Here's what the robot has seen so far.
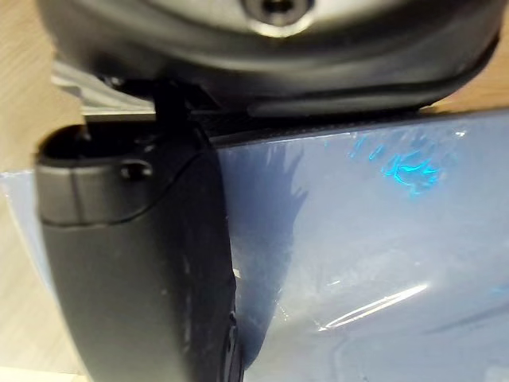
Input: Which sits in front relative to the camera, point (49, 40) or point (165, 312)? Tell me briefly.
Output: That would be point (165, 312).
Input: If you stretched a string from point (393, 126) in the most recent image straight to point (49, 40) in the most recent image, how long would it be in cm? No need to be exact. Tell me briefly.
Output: Roughly 19 cm in a straight line.
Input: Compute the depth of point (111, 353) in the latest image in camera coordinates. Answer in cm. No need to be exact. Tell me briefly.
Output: Roughly 6 cm from the viewpoint.
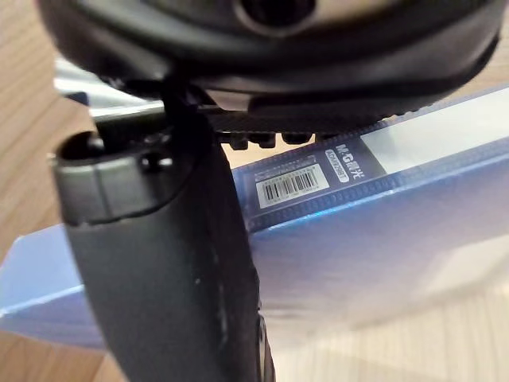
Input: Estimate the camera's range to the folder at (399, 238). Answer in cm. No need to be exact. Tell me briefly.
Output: I'd say 9 cm.
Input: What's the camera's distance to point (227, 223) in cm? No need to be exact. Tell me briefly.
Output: About 6 cm.
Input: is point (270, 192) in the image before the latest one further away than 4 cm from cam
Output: Yes.
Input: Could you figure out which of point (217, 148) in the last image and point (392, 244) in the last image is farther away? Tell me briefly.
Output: Point (392, 244) in the last image, I'd say.
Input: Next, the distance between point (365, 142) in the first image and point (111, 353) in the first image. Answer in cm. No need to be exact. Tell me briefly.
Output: Estimated: 9 cm.
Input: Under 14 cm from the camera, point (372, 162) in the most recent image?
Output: Yes.
